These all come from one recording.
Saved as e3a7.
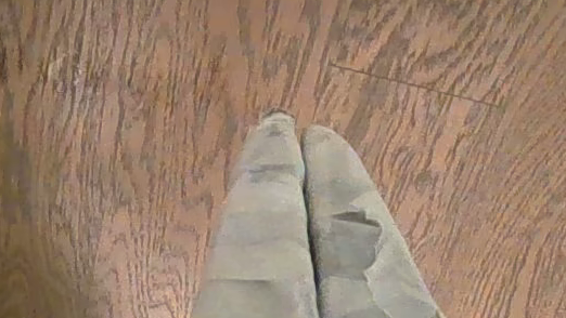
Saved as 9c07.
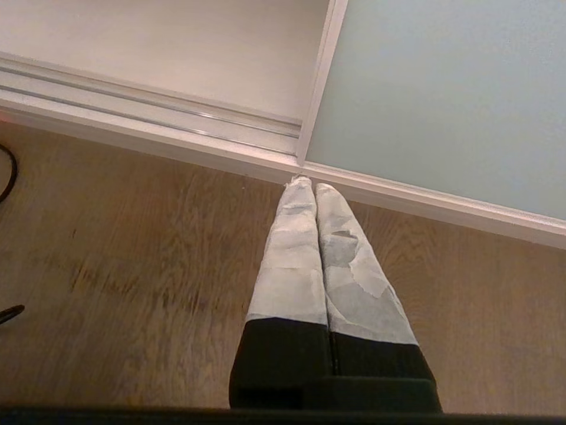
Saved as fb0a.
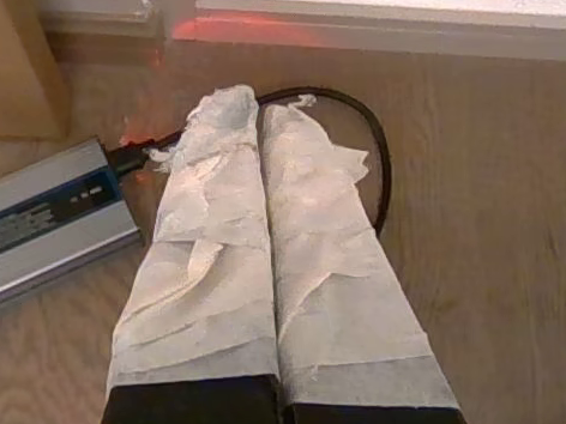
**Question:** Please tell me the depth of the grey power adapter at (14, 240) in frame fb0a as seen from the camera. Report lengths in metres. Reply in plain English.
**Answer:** The camera is 0.708 metres from the grey power adapter at (14, 240) in frame fb0a.

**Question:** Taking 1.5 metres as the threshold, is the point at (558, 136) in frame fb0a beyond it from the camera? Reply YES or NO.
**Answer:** NO

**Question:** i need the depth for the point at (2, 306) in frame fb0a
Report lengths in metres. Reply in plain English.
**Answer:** About 0.722 metres from the camera.

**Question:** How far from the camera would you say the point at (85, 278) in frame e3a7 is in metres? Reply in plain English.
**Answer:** About 0.545 metres from the camera.

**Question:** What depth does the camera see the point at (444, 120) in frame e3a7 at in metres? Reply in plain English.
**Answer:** Depth: 0.533 metres.

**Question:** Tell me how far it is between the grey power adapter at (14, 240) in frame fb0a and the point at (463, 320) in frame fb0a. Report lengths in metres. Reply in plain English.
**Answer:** Around 0.426 metres, point to point.

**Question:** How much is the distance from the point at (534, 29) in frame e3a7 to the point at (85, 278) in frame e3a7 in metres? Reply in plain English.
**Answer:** Straight line: 0.389 metres.

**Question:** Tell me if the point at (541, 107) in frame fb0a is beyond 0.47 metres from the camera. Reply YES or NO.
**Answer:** YES

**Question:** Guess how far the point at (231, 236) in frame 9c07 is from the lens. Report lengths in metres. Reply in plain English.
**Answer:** It's about 0.759 metres away.

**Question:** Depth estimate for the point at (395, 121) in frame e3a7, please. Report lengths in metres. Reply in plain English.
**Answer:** 0.530 metres, roughly.

